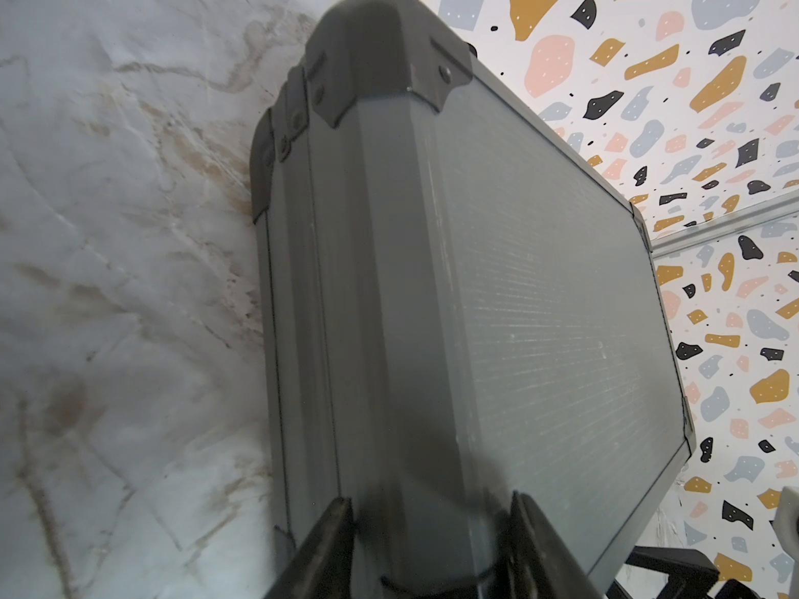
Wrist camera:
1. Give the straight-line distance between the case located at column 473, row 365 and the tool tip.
4 cm
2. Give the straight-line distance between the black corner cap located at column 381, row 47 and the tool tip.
12 cm
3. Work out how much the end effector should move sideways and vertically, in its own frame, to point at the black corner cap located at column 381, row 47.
1 cm to the left, 11 cm up
